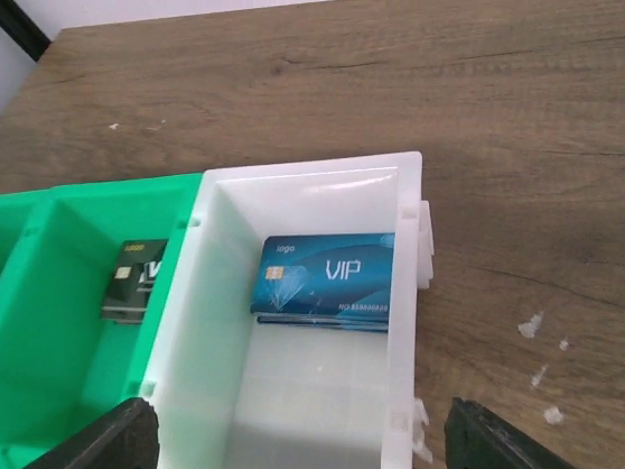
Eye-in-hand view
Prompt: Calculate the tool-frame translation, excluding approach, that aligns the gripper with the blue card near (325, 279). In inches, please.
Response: right: 0.6 inches, then down: 1.7 inches

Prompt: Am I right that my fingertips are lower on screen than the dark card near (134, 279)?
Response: yes

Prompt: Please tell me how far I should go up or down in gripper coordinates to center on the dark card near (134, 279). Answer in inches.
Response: down: 2.6 inches

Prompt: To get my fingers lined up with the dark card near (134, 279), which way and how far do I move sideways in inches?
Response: left: 4.6 inches

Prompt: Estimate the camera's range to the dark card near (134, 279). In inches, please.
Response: 12.1 inches

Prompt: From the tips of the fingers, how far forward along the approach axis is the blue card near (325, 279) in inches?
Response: 6.3 inches

